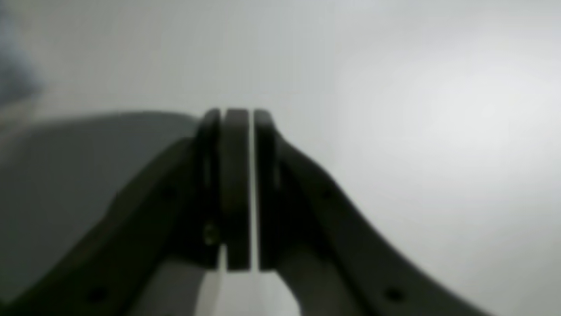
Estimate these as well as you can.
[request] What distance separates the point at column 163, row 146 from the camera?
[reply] It's about 11.4 cm away.
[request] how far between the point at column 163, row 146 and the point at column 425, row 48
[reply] Around 9.7 cm.
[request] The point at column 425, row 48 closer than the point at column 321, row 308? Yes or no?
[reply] No
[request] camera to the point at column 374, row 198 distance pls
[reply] I'd estimate 13.9 cm.
